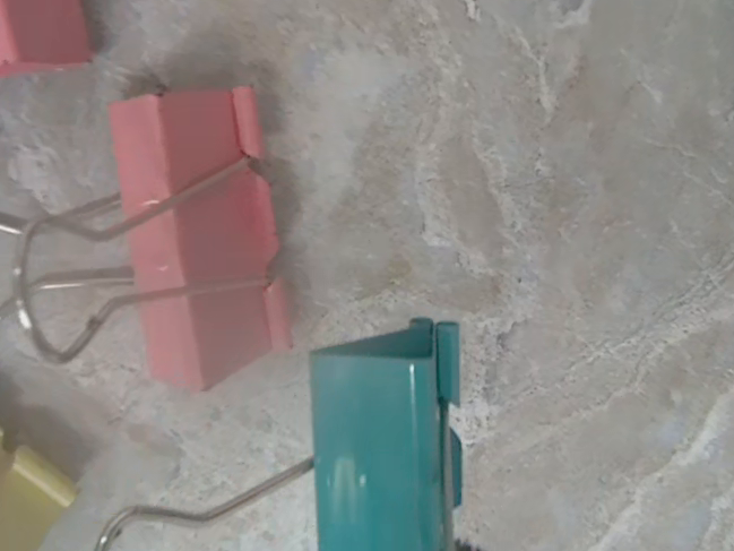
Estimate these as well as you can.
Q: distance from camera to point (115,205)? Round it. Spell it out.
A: Sixteen centimetres
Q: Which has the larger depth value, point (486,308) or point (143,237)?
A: Point (486,308)
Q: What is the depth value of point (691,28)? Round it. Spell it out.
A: Nineteen centimetres
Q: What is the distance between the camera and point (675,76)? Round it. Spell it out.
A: Nineteen centimetres
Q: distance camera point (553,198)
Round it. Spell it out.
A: Eighteen centimetres
